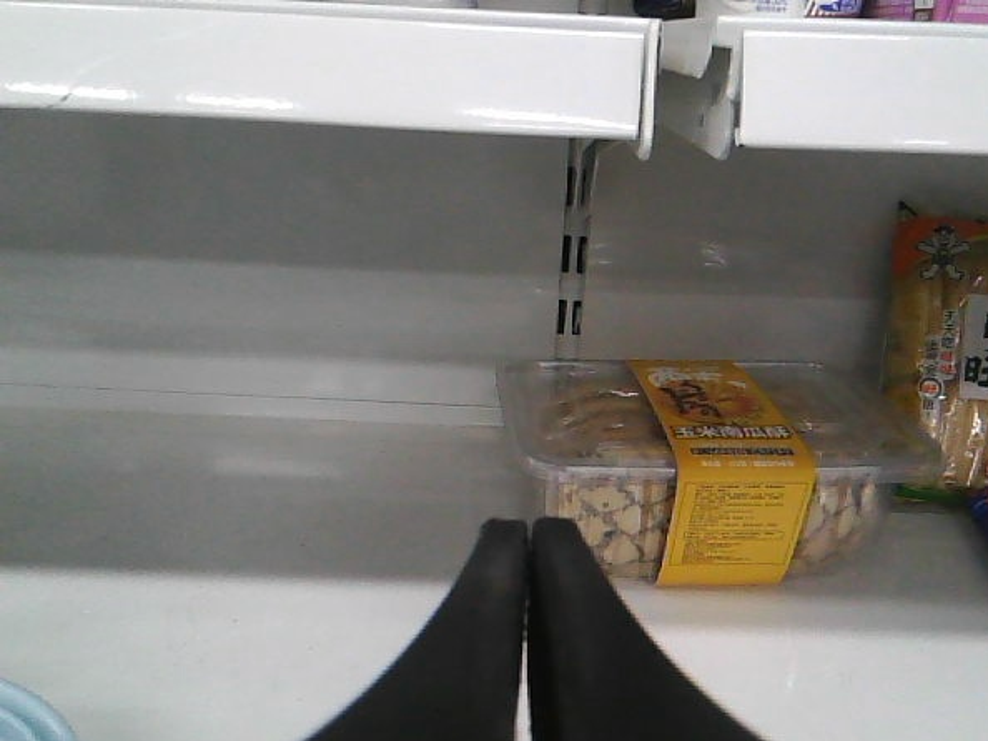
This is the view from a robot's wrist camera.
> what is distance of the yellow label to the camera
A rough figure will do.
About 0.42 m.
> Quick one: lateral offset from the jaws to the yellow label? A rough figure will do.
Looks like 0.11 m right.
